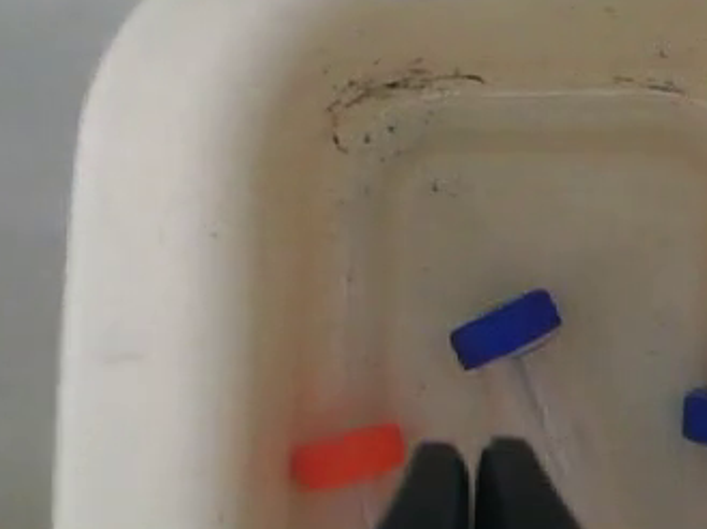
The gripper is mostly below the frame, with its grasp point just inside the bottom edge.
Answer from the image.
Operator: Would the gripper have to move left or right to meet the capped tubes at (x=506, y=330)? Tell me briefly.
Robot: Right for the capped tubes.
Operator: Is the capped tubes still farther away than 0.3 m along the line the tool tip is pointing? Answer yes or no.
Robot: no
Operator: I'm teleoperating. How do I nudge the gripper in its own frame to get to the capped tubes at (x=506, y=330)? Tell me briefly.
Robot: Shift 0.011 m right, 0.067 m down and 0.192 m forward.
